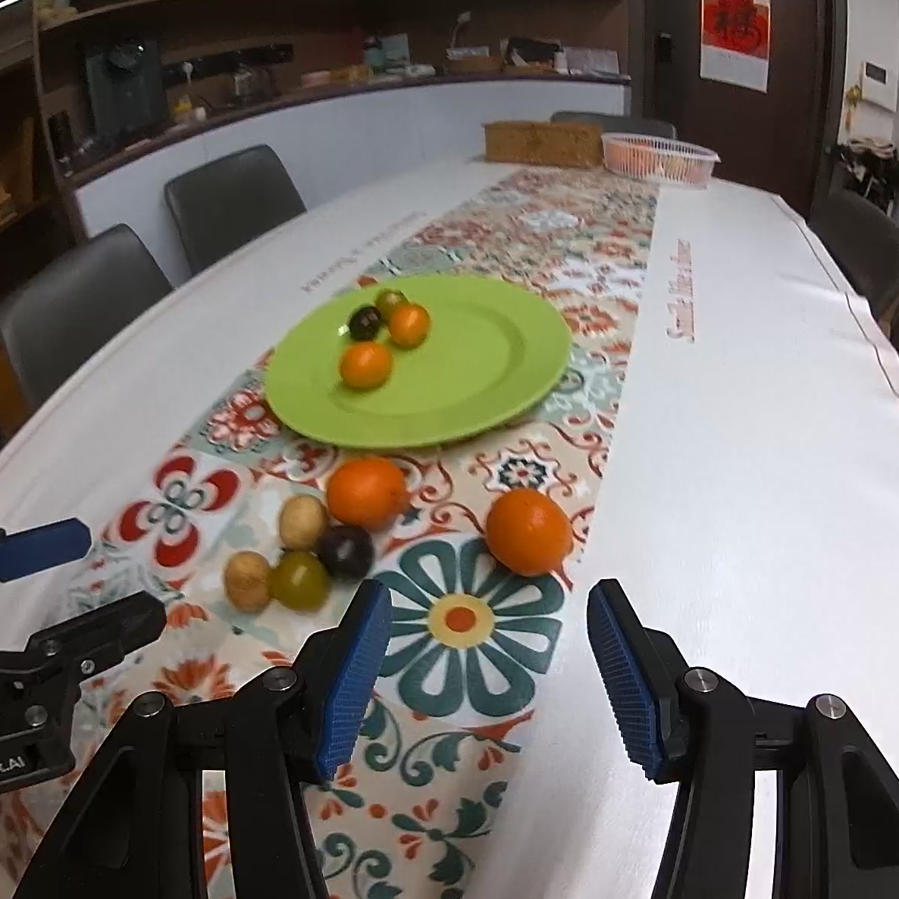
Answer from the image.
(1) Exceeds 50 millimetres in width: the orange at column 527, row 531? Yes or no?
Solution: no
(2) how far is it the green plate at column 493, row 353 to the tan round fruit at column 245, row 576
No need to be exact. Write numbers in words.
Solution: two hundred twenty-five millimetres
